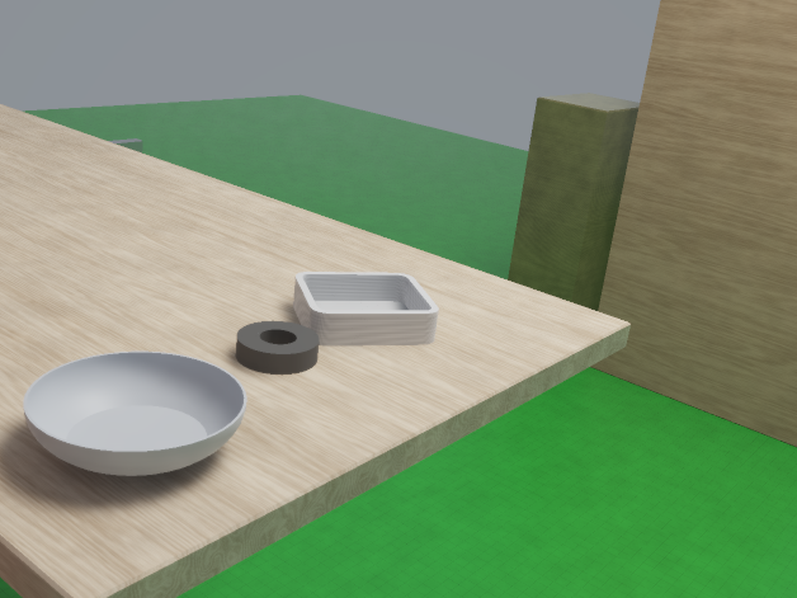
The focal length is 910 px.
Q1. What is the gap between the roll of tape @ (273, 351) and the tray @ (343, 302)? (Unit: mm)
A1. 11 mm.

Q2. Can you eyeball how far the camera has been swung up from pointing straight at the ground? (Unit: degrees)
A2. 69 deg.

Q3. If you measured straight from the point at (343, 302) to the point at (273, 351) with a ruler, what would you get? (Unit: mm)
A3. 177 mm.

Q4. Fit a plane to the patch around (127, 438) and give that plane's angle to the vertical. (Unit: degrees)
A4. 90 deg.

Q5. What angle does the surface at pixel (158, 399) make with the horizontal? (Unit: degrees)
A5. 33 deg.

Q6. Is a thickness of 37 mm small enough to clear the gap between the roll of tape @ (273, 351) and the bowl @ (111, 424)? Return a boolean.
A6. True

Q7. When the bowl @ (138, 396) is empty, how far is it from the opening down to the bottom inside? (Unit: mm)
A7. 32 mm.

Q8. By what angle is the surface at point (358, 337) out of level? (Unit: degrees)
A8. 90 deg.

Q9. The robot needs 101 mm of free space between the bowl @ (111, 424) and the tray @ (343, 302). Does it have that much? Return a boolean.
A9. True

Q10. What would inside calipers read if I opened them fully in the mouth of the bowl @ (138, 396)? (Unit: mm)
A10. 143 mm.

